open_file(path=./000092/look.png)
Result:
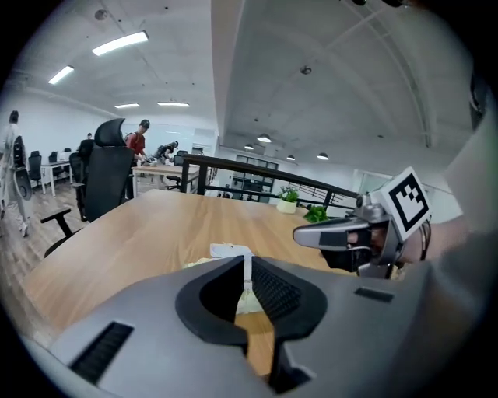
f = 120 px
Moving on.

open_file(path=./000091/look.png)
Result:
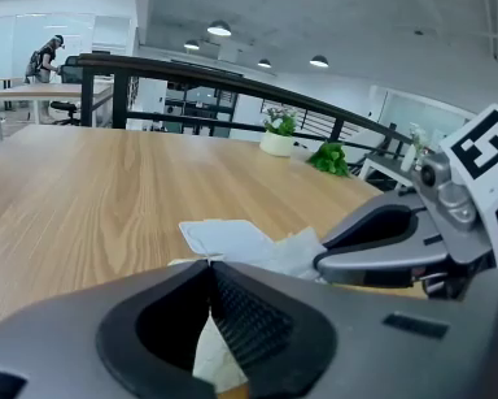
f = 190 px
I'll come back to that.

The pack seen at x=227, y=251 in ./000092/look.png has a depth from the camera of 24 centimeters.
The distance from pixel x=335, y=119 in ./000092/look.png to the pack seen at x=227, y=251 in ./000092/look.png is 527 centimeters.
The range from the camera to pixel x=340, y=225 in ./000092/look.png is 13 centimeters.
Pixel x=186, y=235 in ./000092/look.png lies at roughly 34 centimeters from the camera.
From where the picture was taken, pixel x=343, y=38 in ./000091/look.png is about 419 centimeters away.
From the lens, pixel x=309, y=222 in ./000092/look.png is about 67 centimeters away.
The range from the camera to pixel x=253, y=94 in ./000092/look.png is 305 centimeters.
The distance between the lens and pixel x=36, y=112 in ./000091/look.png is 137 centimeters.
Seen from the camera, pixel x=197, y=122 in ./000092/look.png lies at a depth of 428 centimeters.
